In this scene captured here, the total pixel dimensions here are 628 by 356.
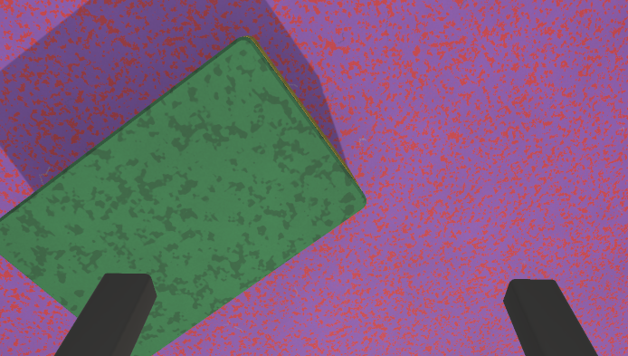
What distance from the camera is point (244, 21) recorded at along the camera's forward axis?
0.172 metres

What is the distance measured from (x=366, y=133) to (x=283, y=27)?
0.057m

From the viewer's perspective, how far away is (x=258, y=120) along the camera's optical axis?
5.74 inches

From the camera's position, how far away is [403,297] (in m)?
0.222

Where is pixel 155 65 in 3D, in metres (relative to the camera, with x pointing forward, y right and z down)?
(0.174, -0.062, -0.044)

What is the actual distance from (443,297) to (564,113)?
109mm

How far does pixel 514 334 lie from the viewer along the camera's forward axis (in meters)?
0.238

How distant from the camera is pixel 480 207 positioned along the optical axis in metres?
0.210

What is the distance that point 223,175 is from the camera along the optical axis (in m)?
0.150

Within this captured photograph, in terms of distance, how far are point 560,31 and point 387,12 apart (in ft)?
0.259

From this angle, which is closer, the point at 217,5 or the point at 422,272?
the point at 217,5

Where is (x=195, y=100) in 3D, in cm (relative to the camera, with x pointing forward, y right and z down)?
(14.2, -3.8, -2.5)

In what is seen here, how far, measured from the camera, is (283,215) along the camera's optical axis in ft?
0.517

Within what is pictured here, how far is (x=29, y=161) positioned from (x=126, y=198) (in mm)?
62

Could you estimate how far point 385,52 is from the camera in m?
0.181

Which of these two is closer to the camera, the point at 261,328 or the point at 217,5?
the point at 217,5
